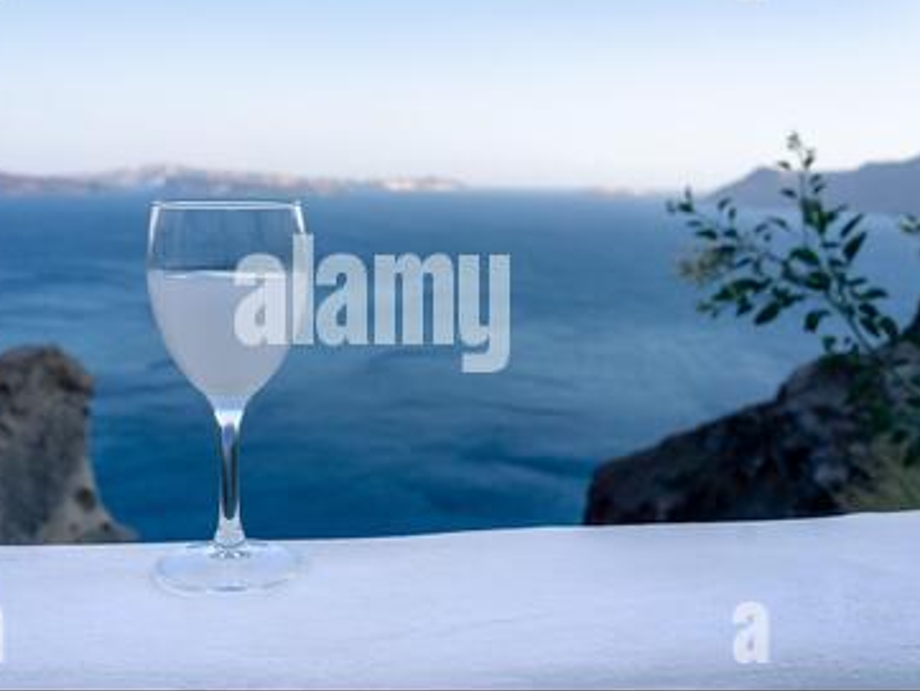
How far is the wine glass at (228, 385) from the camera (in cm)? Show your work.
Edge pixels: (224, 200), (224, 591)
True size ≈ 19.9 cm
Size in pixels = 591 - 200 = 391 px
Focal length ≈ 1230 px
Distance = focal length * true size / size in pixels = 1230 * 19.9 / 391 = 62.6 cm
